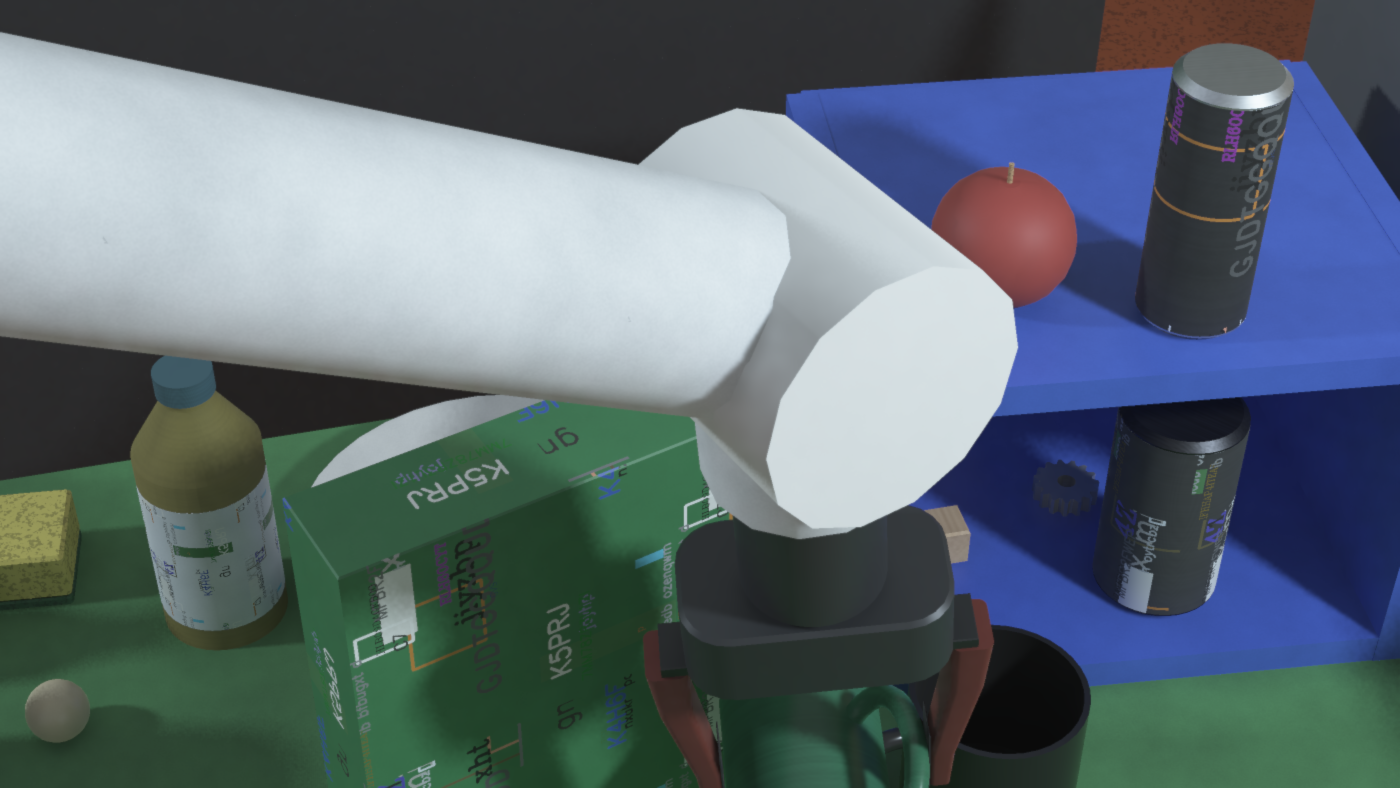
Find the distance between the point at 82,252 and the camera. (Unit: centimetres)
50.7
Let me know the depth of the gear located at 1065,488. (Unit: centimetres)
121.0
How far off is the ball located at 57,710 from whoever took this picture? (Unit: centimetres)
107.8
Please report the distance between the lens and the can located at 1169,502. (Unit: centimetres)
109.1
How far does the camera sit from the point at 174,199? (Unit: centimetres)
51.8
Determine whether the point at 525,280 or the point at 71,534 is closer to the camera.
point at 525,280
